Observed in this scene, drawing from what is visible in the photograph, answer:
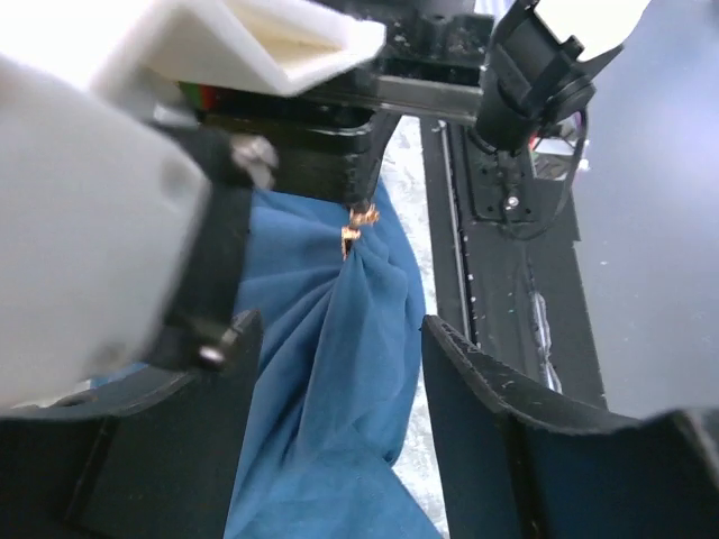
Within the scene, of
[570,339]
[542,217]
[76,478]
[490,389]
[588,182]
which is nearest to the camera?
[76,478]

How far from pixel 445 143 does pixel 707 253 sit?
30.3cm

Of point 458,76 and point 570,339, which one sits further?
point 570,339

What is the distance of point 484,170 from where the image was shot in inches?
16.94

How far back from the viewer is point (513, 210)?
1.381 feet

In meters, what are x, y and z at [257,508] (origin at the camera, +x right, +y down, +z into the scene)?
(-0.066, 0.156, 0.289)

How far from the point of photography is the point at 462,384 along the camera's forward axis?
93 mm

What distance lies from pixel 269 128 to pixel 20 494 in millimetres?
65

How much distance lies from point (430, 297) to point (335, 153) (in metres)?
0.315

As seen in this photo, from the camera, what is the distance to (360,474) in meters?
0.316

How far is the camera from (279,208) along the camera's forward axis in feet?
1.138

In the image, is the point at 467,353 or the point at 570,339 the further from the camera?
the point at 570,339

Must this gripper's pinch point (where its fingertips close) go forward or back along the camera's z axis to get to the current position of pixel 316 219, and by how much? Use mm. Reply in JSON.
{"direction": "forward", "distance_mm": 199}

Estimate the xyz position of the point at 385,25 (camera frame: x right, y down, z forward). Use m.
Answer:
(0.005, -0.043, 0.076)

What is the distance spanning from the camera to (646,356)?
0.407 metres

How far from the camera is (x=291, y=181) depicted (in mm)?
90

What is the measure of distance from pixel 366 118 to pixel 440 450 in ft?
0.285

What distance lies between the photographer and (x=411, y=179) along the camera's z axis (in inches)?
16.54

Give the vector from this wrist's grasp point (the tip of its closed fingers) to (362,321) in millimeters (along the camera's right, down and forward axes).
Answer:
(8, 5, 53)

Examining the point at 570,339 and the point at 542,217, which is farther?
the point at 542,217

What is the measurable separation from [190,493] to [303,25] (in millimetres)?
91

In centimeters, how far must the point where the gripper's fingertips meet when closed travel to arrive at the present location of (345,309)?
4.8

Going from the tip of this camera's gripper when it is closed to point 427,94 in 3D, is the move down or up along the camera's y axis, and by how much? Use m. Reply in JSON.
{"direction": "up", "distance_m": 0.049}

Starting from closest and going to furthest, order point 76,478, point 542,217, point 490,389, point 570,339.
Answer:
1. point 76,478
2. point 490,389
3. point 570,339
4. point 542,217

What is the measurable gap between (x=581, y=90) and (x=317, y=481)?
34.7 cm

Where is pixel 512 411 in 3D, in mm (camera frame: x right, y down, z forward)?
(26, 23, 72)

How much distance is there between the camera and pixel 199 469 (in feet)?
0.310
